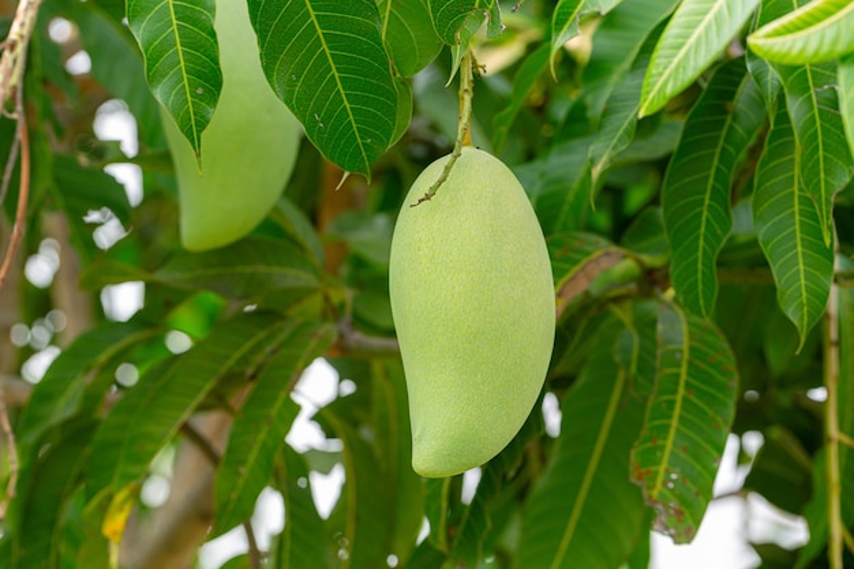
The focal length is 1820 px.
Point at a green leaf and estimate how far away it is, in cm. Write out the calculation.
Pixel: (708, 182)
Opposite edges: (684, 304), (733, 62)
Size in the image = √((733 - 684)² + (304 - 62)²) = 247 px
Actual size ≈ 13.1 cm
Depth = focal length · actual size / size in the image = 1820 · 13.1 / 247 = 96.5 cm
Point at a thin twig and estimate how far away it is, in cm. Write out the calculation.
Pixel: (461, 123)
Opposite edges: (427, 201), (469, 48)
Size in the image = √((469 - 427)² + (201 - 48)²) = 159 px
Actual size ≈ 7.1 cm
Depth = focal length · actual size / size in the image = 1820 · 7.1 / 159 = 81.3 cm
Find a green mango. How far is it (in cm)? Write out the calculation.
Pixel: (471, 311)
Opposite edges: (465, 470), (471, 148)
Size in the image = √((471 - 465)² + (470 - 148)²) = 322 px
Actual size ≈ 13.7 cm
Depth = focal length · actual size / size in the image = 1820 · 13.7 / 322 = 77.4 cm
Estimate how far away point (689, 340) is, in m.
1.048
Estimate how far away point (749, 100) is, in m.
0.974
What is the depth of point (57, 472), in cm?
122.9
